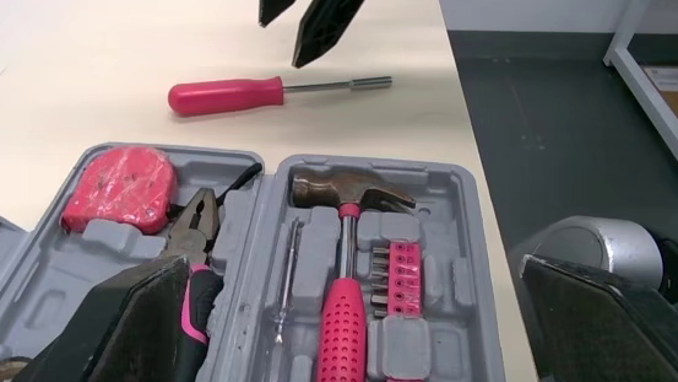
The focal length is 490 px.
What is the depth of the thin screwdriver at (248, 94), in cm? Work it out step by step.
Physical size ~ 17.4 cm
Edge pixels: (168, 101), (392, 82)
Size in pixels = sqrt((392 - 168)**2 + (101 - 82)**2) = 225 px
Distance = focal length * physical size / size in pixels = 490 * 17.4 / 225 = 37.9 cm
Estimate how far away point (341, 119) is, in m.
0.36
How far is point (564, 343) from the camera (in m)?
0.09
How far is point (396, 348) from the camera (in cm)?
21.7
